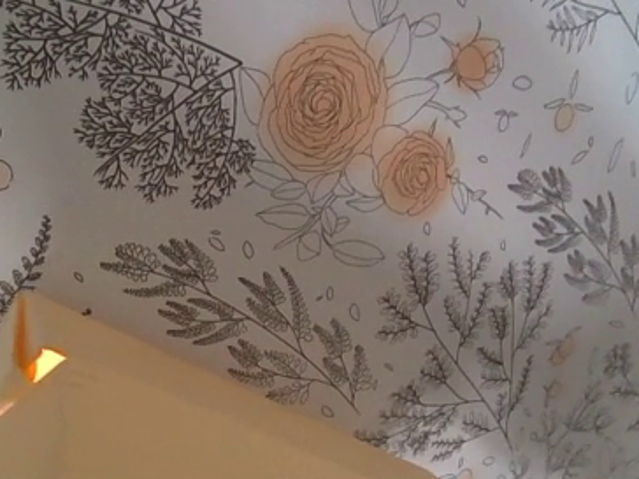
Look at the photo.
Operator: Find the distance between the spot at pixel 60,393 and the spot at pixel 262,336. Measure in inches. Leave out the unit.
Robot: 2.6
Operator: Find the distance between the spot at pixel 485,125 and the spot at pixel 495,202. Measure in inches. Leave out the unit.
Robot: 1.1
Operator: Find the distance between the spot at pixel 78,302 and the spot at pixel 337,309. Measure in inches. Leave out the unit.
Robot: 3.3
Operator: Ranking the spot at pixel 337,309 and the spot at pixel 567,264 by distance from the camera, which comes out farther?
Robot: spot at pixel 567,264
Operator: Can you tell how far the spot at pixel 262,336 is from the camera, in inches? Leave out the unit.
Robot: 8.3
Operator: Depth estimate for the spot at pixel 485,125, please. Measure in inches. Leave out the unit.
Robot: 9.1
Operator: In this picture, how far from the camera is the spot at pixel 78,302, in inches? Leave out the unit.
Robot: 6.9
